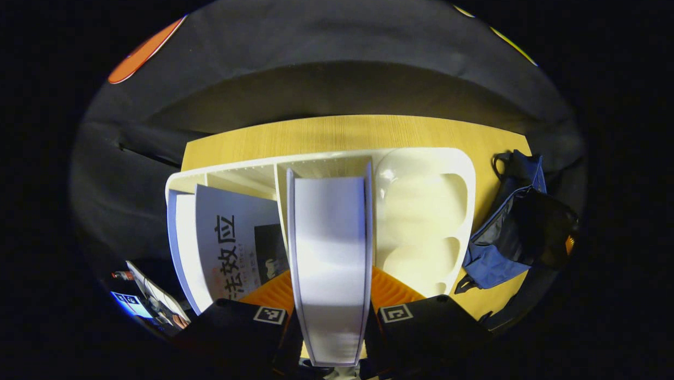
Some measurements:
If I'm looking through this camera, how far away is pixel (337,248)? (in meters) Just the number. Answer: 0.081
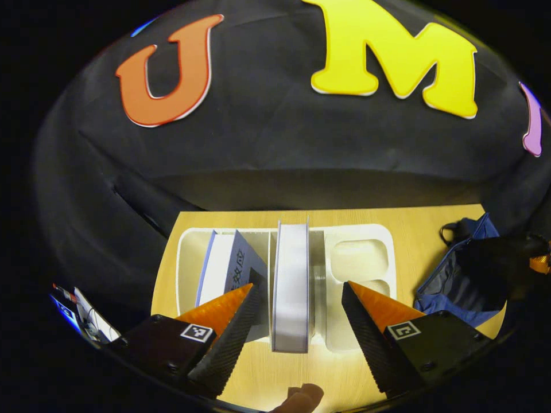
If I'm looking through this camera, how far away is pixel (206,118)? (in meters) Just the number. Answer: 0.281
